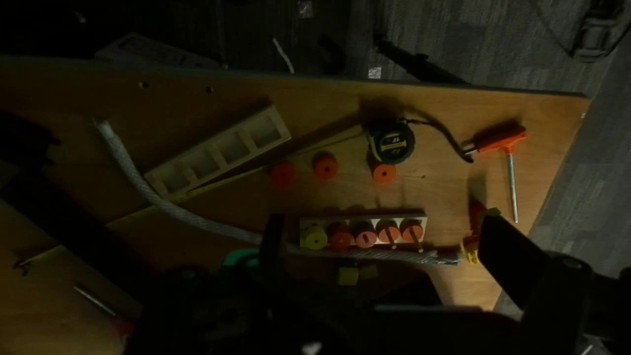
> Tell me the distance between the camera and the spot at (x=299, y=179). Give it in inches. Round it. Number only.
22
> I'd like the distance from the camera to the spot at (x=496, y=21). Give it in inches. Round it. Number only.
51
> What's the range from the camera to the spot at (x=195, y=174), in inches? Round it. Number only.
21
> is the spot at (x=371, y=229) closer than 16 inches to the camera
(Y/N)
N
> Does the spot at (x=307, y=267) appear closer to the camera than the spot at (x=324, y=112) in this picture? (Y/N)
N
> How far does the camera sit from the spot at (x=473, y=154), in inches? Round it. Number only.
22
